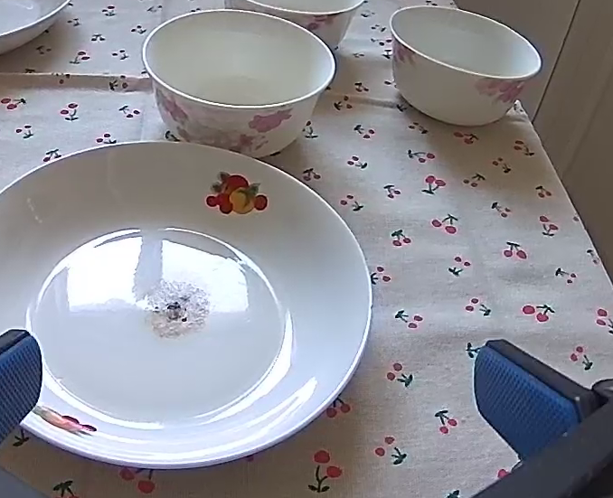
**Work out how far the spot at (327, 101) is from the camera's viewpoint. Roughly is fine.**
0.44 m.

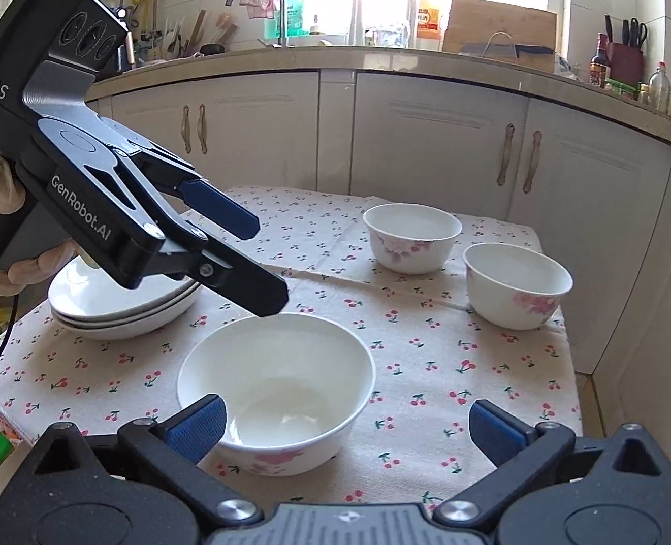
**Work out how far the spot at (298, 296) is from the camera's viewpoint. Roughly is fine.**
0.37 m.

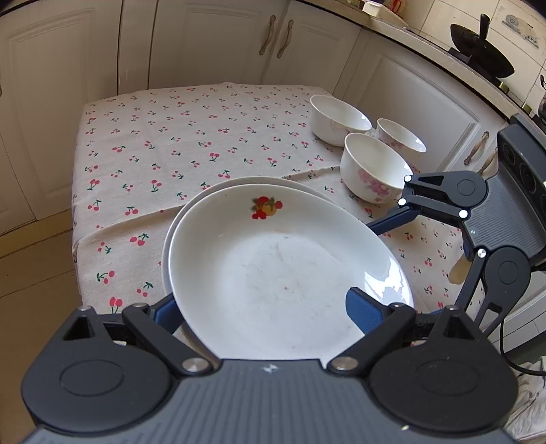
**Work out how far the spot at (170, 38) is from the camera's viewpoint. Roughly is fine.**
0.47 m.

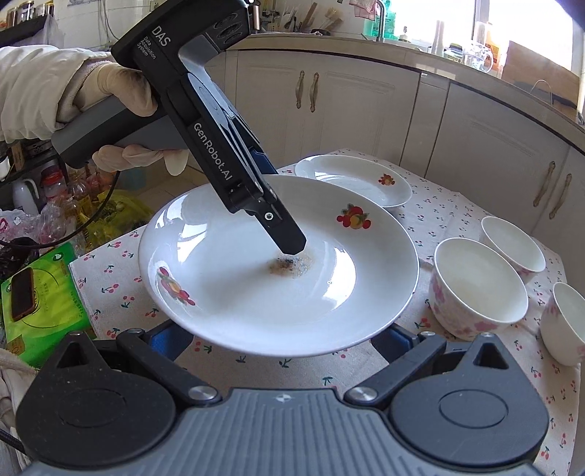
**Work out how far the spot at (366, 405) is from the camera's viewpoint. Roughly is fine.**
0.05 m.

